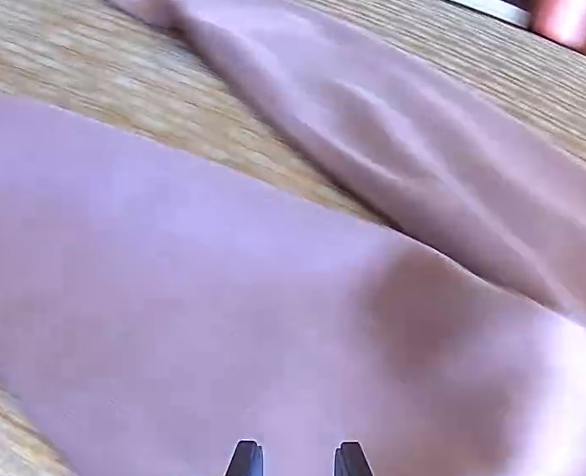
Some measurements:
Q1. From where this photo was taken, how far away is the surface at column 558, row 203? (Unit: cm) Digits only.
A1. 34.1

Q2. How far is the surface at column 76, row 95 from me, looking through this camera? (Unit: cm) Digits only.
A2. 38.4

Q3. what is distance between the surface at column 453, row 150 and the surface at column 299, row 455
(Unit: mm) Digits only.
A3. 230

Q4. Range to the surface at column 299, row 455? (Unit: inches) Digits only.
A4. 7.8

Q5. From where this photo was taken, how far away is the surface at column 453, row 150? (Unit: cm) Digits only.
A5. 36.7

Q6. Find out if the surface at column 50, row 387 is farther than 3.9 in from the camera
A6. yes

